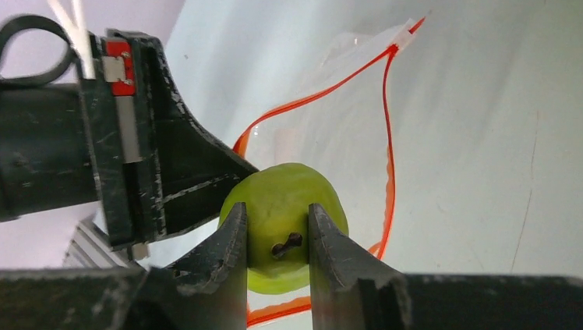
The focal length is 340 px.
The pear at (280, 183) — depth?
a. 3.1 inches
b. 5.7 inches
c. 10.6 inches
b.
How far does the surface at (496, 121) lie from the point of view of this shot?
a. 18.2 inches
b. 12.4 inches
b.
Using depth, how far is the surface at (217, 24) from the pear at (280, 183)?
a. 21.8 inches
b. 38.8 inches
c. 12.2 inches
a.
Distance of the surface at (478, 9) from the lens?
a. 14.0 inches
b. 9.1 inches
c. 32.8 inches
d. 21.4 inches
a.
what depth is the surface at (515, 272) at
a. 22.9 inches
b. 10.8 inches
b.
I wonder if the surface at (16, 140) is further away from the camera than the surface at (277, 55).
a. No
b. Yes
a.
Can you tell how far the surface at (360, 118) is from the camera?
a. 7.7 inches
b. 63.2 inches
c. 15.6 inches
d. 31.4 inches
c.
